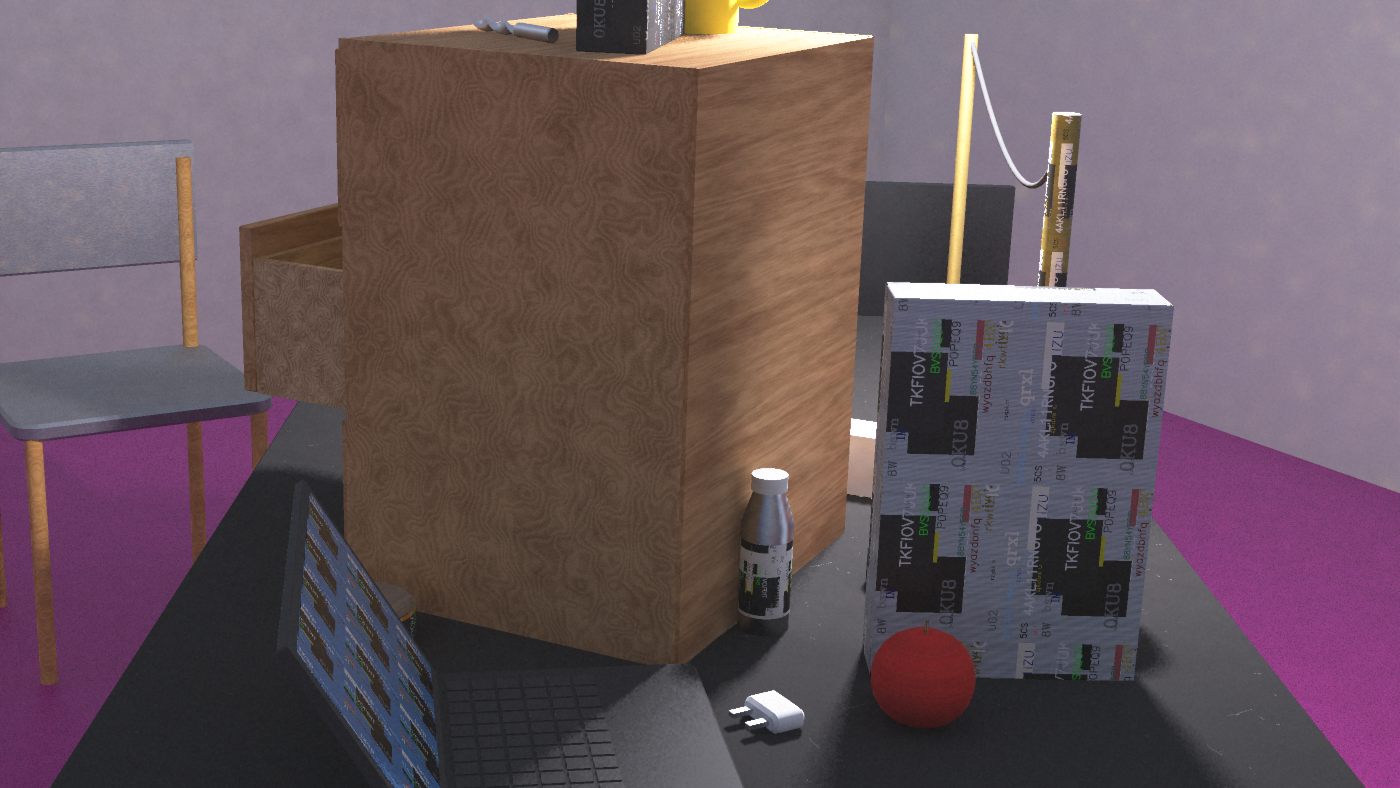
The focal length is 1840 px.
1. How far into the scene is the bottle @ <766, 556>, counting from the camera?
A) 3.87 metres B) 0.93 metres C) 1.50 metres D) 2.41 metres
C
2. How far into the scene is point <872, 123>, counting from the camera?
A) 5.85 metres B) 12.30 metres
A
3. How far into the scene is the charger @ <770, 713>, counting from the camera?
A) 1.34 metres B) 2.59 metres
A
4. How far into the scene is the box @ <1017, 473>, counting from the camera?
A) 2.43 metres B) 1.40 metres C) 0.81 metres
B
5. How far into the scene is point <733, 160>, counting from the camera?
A) 1.40 metres B) 2.35 metres C) 0.83 metres D) 3.94 metres
A
6. How far into the scene is point <401, 468>, counting from the camera?
A) 1.51 metres B) 6.61 metres C) 3.16 metres D) 13.81 metres
A
7. What's the distance from my viewpoint to point <1101, 397>?
A) 1.39 metres B) 0.65 metres
A
